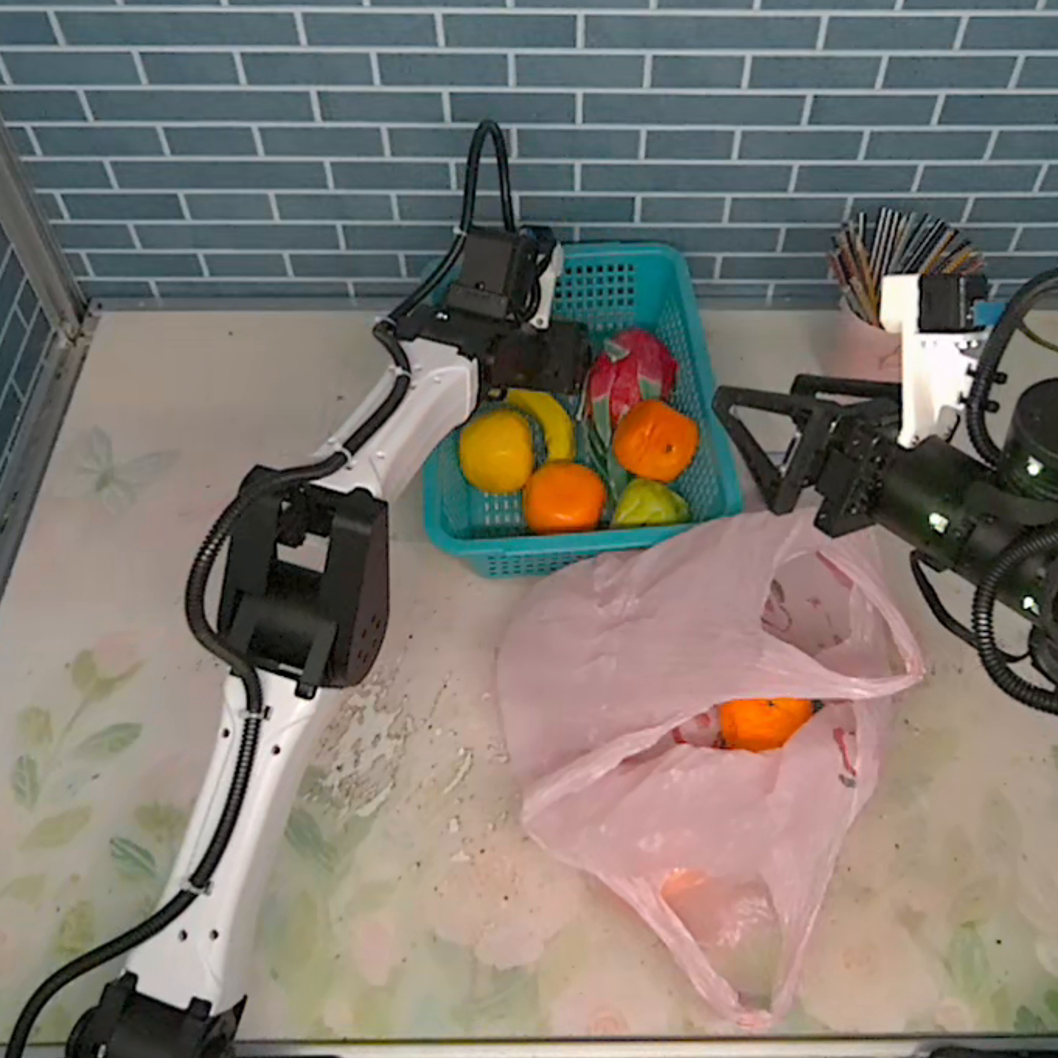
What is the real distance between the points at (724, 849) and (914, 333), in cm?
37.9
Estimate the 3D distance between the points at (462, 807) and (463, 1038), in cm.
16.1
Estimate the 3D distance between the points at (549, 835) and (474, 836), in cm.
12.0
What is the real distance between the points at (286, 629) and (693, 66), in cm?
62.9
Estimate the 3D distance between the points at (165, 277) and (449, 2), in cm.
47.2
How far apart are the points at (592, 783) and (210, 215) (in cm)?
72.6
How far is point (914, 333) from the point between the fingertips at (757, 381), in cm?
10.8
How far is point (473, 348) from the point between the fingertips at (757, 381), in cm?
25.1
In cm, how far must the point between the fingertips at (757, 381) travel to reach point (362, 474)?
25.3
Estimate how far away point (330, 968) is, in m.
0.815
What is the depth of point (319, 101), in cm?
107.7
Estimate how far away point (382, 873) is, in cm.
86.3
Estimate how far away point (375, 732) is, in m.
0.928
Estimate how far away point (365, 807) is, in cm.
89.0
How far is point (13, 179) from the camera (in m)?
1.105
